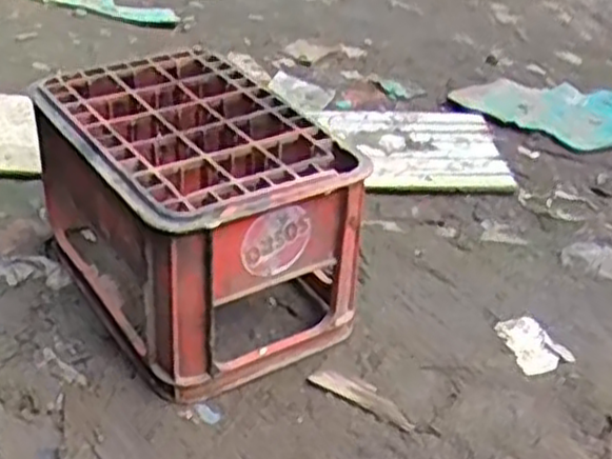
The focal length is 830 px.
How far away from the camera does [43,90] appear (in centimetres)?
103.8

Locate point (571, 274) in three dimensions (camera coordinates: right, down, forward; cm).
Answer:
(38.3, 6.5, 120.4)

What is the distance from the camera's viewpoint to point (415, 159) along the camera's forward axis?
1481mm

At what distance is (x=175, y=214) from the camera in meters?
0.816

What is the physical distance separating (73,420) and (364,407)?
1.072 ft

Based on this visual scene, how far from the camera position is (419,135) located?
154.5cm

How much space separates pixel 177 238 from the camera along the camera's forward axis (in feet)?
2.694

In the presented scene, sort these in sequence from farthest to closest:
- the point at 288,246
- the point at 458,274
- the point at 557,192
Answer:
the point at 557,192 > the point at 458,274 > the point at 288,246

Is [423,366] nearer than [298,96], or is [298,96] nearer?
[423,366]

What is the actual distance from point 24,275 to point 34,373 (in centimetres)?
19.2

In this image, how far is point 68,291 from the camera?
1090 millimetres

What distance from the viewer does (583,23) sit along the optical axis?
6.968ft

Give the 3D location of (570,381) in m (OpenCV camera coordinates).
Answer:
(0.320, 0.184, 1.009)

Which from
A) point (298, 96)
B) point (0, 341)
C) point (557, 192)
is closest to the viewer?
point (0, 341)

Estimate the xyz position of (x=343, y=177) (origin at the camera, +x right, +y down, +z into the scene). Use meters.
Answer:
(0.042, -0.057, 0.912)

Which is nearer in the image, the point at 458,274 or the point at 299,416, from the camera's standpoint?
the point at 299,416

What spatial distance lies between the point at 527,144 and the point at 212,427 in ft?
2.855

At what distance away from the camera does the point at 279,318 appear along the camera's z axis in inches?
42.50

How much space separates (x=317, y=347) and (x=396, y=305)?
0.472ft

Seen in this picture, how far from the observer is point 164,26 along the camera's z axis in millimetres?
1899

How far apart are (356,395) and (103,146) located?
409 mm

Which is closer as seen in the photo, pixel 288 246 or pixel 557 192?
pixel 288 246

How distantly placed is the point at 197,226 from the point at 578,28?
159.8 centimetres
